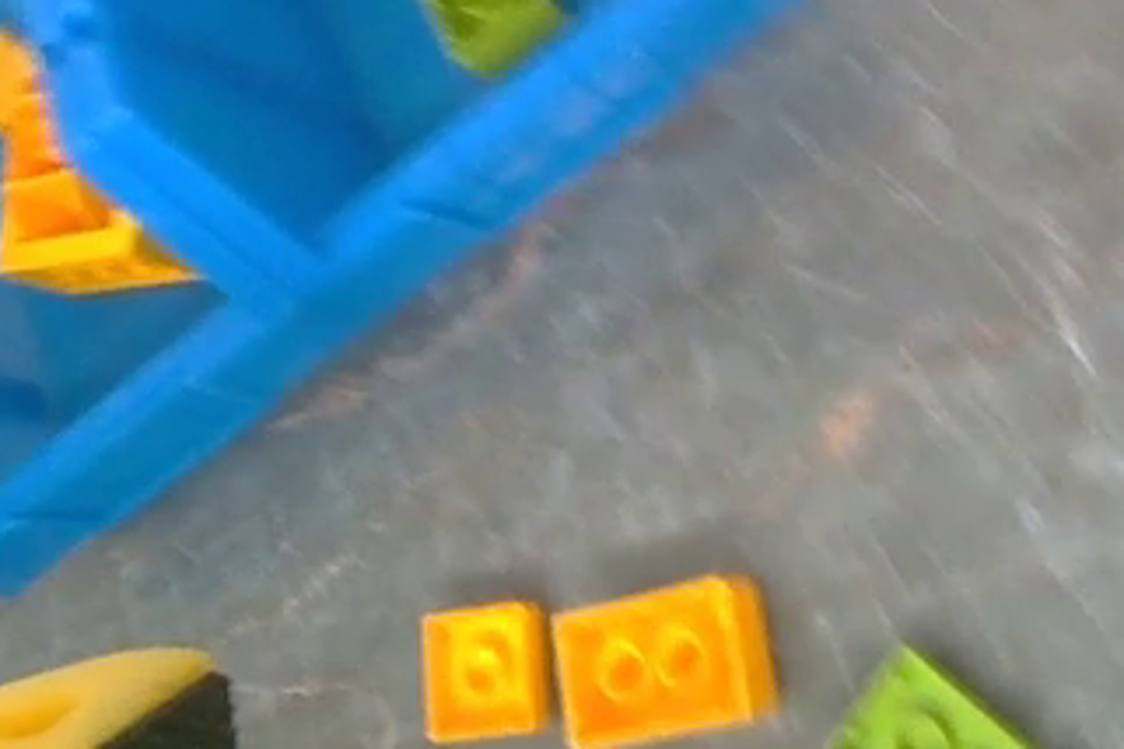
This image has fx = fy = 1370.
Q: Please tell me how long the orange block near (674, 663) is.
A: 0.052 metres
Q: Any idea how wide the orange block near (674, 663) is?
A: 0.033 metres
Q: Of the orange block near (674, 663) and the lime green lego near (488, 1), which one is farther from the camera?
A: the lime green lego
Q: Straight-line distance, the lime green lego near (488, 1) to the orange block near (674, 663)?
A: 0.198 metres
